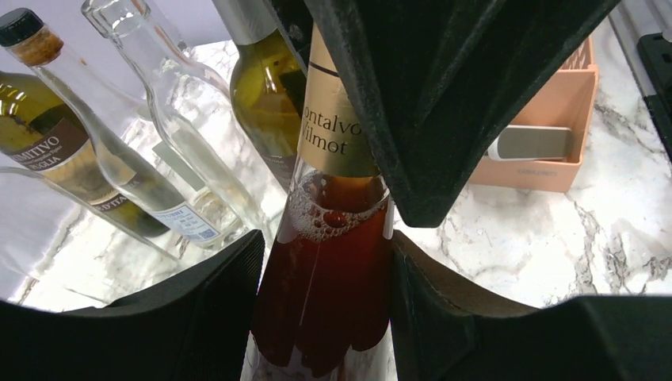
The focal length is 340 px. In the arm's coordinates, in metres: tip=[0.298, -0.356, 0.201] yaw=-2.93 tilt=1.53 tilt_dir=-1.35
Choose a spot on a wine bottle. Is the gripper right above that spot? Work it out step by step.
Wine bottle: pixel (323, 317)
Going straight down, the gripper lands at: (393, 343)
Offset right in the picture: about 0.007 m, ignoring height (the point only appears left of the landing spot because of the viewpoint)
Offset up in the picture: about -0.040 m, ignoring height (the point only appears above the landing spot because of the viewpoint)
Picture right, in the arm's axes = (cos(yaw), sin(yaw)) = (cos(-2.93), sin(-2.93)) = (-0.978, -0.210)
Picture up, in the arm's axes = (-sin(yaw), cos(yaw)) = (0.210, -0.978)
Move = offset right * picture right + offset up * picture up = 0.007 * (-0.978, -0.210) + (-0.040) * (0.210, -0.978) = (-0.015, 0.038) m
Target = tip + move = (0.298, -0.356) + (-0.015, 0.038) = (0.283, -0.318) m
Distance to move = sqrt((-0.015)^2 + 0.038^2) = 0.041 m
Lined up (within 0.02 m)? 0.041 >= 0.02, so no
